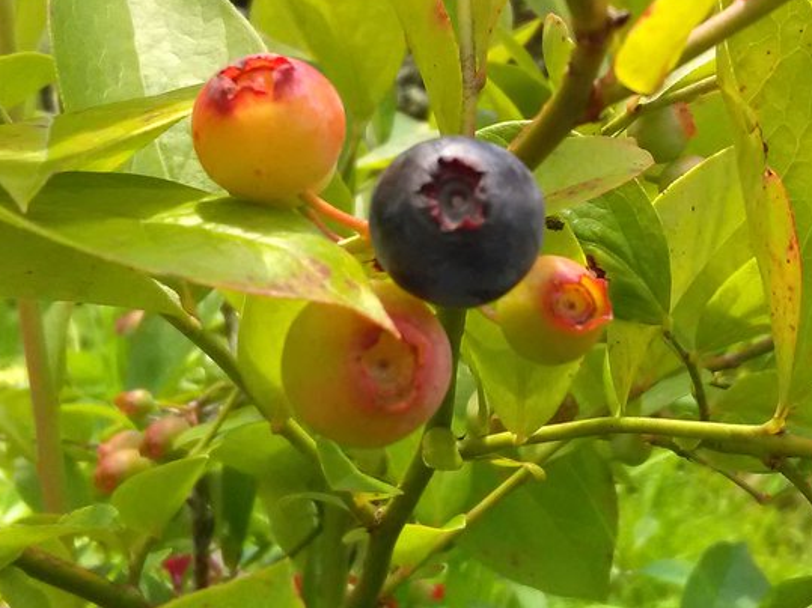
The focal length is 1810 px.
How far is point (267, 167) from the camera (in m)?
0.14
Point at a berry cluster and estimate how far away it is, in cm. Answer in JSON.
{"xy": [415, 240], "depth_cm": 13.3}
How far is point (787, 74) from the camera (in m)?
0.16
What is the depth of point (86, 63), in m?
0.20
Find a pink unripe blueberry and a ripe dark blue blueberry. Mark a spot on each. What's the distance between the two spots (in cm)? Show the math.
Pink unripe blueberry: pixel (365, 370), depth ≈ 14.5 cm
Ripe dark blue blueberry: pixel (455, 220), depth ≈ 13.1 cm
Offset across the image ≈ 1.5 cm
Depth offset = 14.5 − 13.1 = 1.4 cm
Total distance = √(offset across the image² + depth offset²) = √(1.5² + 1.4²) = 2.1 cm
